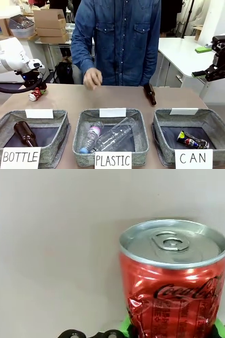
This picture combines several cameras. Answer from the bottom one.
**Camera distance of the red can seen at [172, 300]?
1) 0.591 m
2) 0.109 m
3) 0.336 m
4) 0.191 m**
2

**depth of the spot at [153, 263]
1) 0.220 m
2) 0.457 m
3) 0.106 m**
3

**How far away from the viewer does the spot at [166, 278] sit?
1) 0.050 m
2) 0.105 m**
2

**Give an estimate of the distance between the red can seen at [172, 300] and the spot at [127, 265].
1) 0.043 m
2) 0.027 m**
2

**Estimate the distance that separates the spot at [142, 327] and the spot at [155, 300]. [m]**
0.020 m

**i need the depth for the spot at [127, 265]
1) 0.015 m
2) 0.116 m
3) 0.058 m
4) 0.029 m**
2

